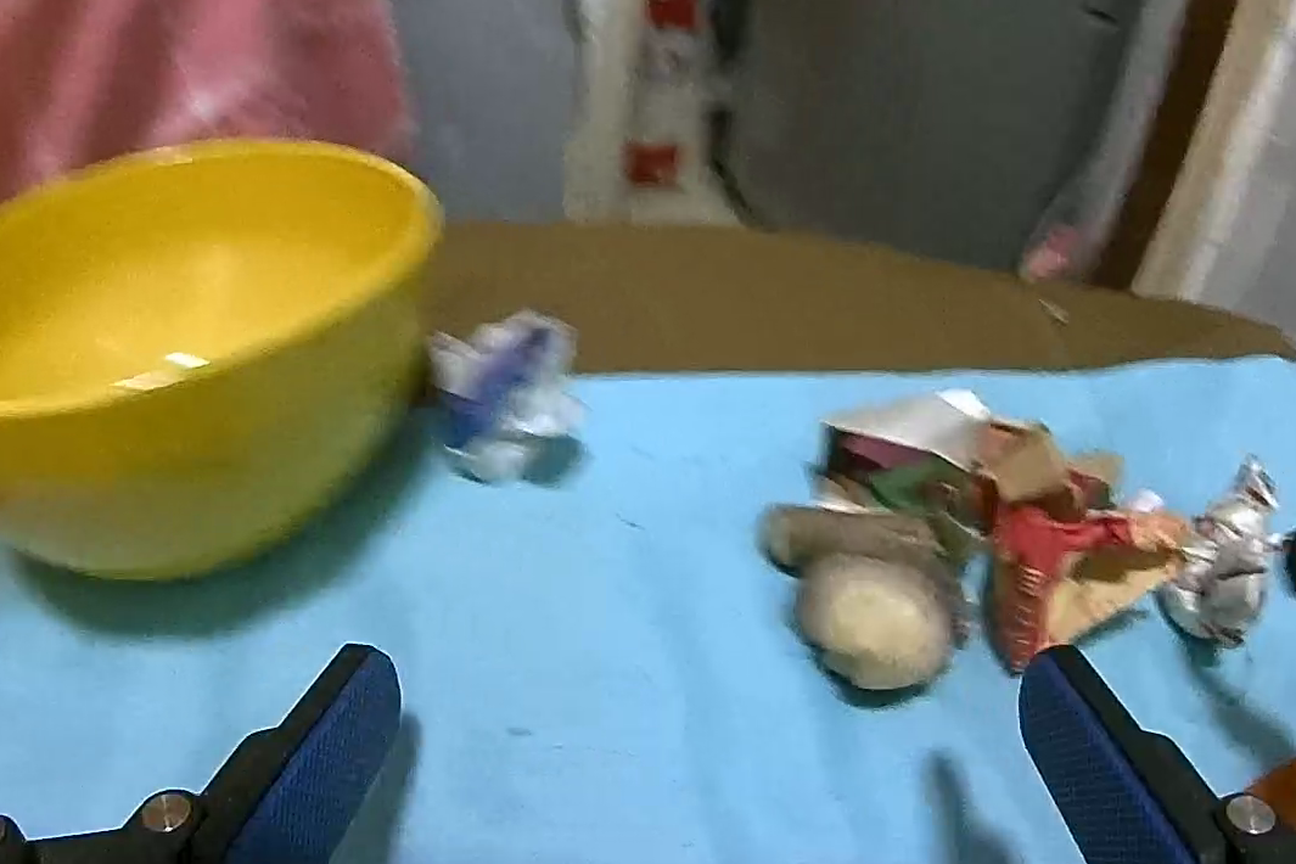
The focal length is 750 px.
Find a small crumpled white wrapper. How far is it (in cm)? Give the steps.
Location: (511, 410)
Opposite edges: (442, 411), (573, 385)
Apparent size = √((573 - 442)² + (411 - 385)²) = 134 px
True size ≈ 3.0 cm
Depth = focal length · true size / apparent size = 750 · 3.0 / 134 = 16.8 cm
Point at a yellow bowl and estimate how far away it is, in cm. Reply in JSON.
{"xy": [170, 349], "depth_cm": 17.5}
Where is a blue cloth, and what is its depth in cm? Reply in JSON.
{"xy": [578, 714], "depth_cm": 13.1}
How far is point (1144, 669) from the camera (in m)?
0.157
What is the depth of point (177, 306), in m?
0.176
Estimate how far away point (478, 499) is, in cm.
16.6
